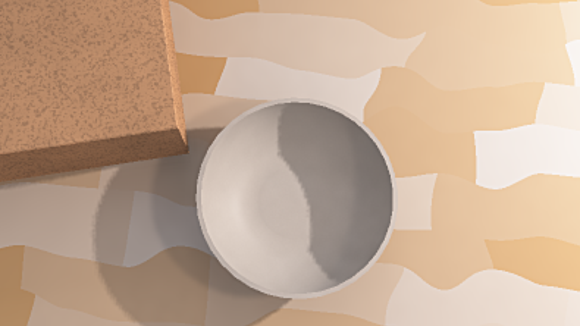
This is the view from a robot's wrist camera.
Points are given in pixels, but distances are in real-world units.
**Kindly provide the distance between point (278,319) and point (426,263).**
10.9 centimeters

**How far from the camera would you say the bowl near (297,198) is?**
43.8 centimeters

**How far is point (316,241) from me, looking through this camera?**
43.2 centimeters

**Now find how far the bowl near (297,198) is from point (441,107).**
12.7 centimeters

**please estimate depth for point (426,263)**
43.8 centimeters

